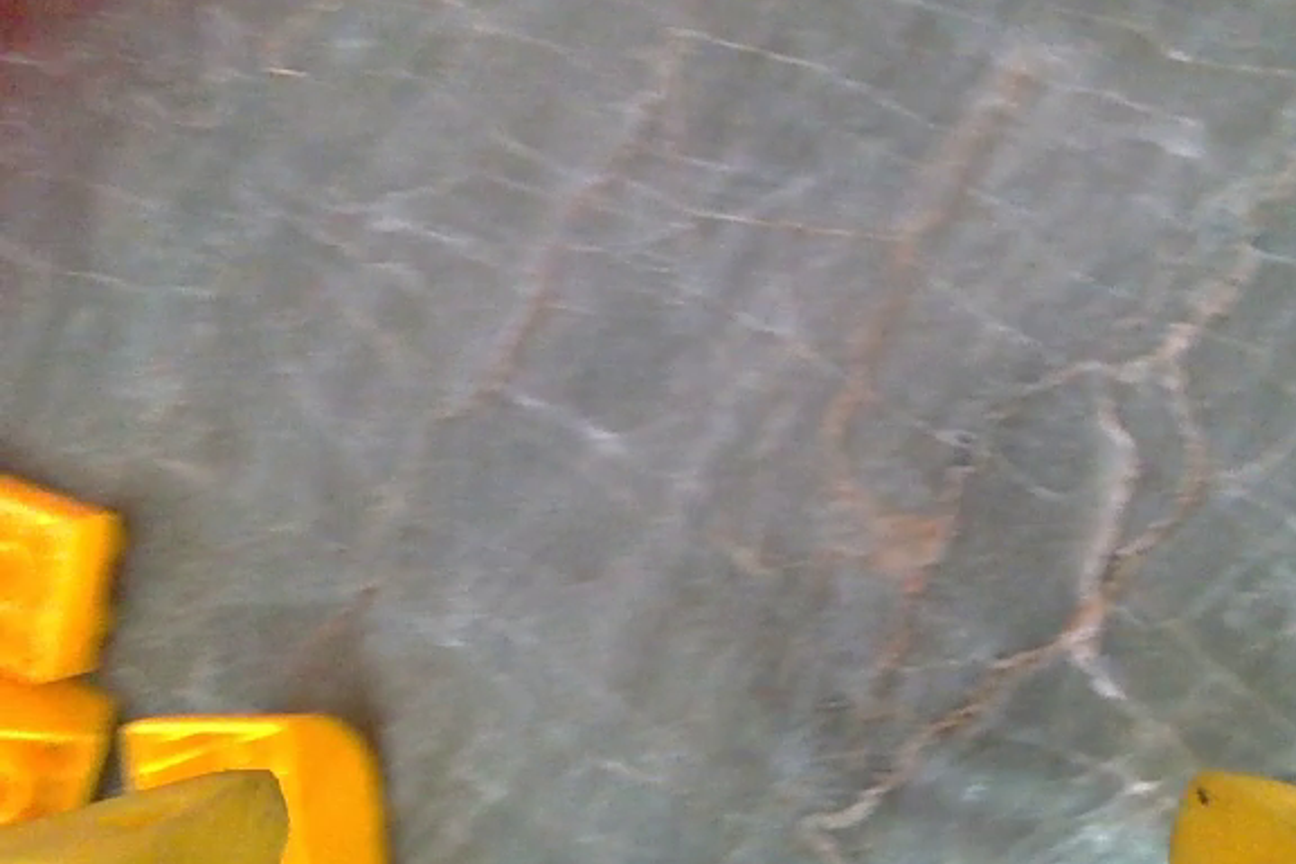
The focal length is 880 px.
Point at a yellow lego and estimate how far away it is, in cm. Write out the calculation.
Position in the image: (57, 538)
Endpoints: (61, 496), (61, 678)
Apparent size = 678 - 496 = 182 px
Physical size ≈ 3.4 cm
Distance from the camera = focal length · physical size / apparent size = 880 · 3.4 / 182 = 16.4 cm
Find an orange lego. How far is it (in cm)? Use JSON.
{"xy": [52, 723], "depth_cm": 16.1}
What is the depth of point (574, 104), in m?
0.139
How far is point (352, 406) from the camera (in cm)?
15.4
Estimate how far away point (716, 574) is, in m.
0.136
